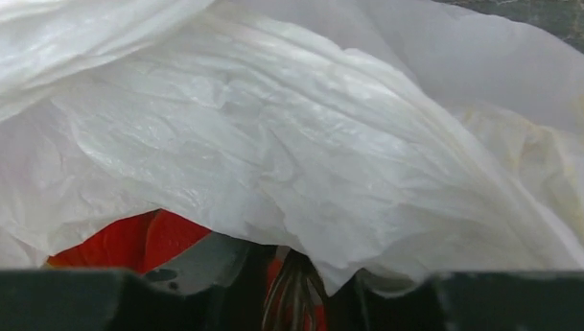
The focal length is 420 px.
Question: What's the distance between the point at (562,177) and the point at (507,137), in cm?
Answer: 2.3 cm.

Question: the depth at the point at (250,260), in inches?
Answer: 3.4 in.

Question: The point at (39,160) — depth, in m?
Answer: 0.127 m.

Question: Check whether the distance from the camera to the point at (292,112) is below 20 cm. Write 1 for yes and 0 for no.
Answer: 1

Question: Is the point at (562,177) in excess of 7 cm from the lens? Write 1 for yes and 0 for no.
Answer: 1

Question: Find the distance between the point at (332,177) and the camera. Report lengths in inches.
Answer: 4.2 in.

